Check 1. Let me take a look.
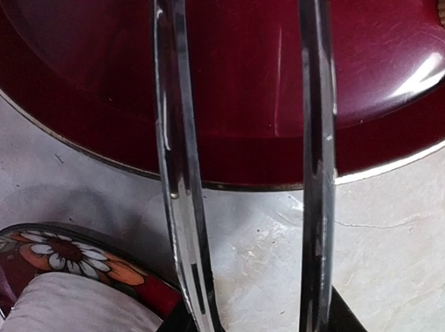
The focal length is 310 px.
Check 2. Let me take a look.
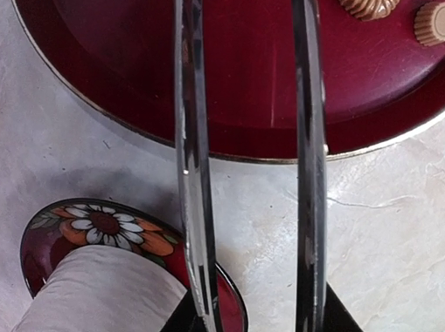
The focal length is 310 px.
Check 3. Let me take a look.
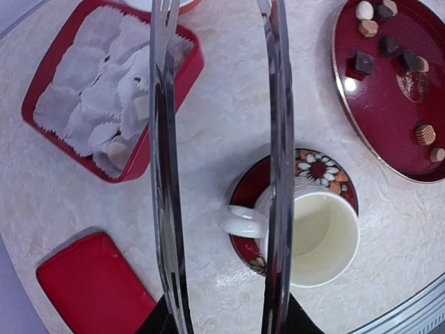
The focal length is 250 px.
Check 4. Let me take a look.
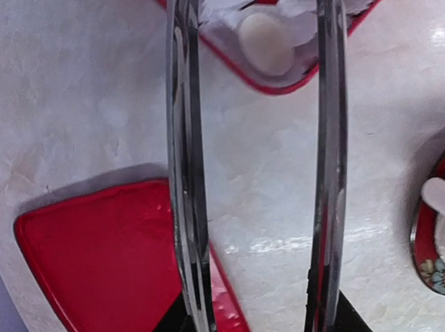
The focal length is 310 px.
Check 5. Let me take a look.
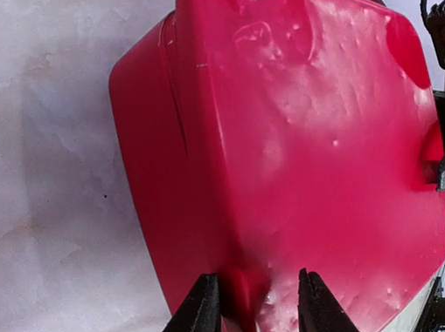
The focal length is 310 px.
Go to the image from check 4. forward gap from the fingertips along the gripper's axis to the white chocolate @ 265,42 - 118 mm
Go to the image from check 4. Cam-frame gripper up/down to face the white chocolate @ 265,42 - up
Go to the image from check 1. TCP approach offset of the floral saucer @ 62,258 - 24 mm
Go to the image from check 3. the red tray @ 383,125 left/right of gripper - right
